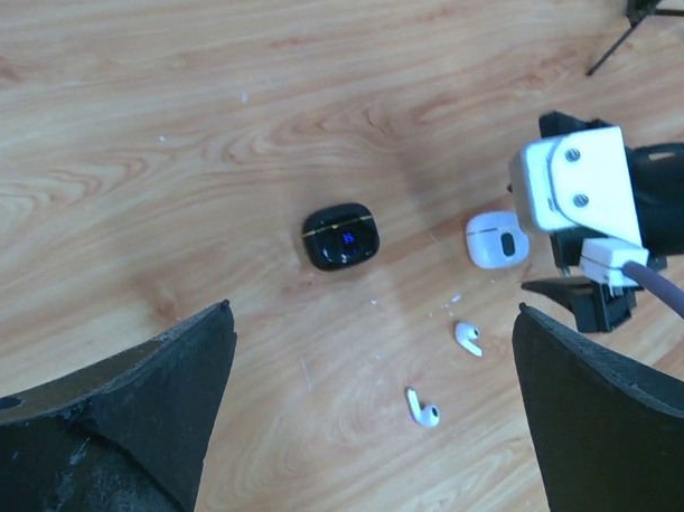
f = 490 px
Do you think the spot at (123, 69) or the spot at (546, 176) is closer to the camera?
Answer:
the spot at (546, 176)
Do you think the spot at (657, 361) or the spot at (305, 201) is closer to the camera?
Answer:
the spot at (305, 201)
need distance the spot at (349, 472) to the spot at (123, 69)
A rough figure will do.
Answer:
312 mm
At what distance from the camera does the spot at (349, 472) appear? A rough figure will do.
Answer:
335 mm
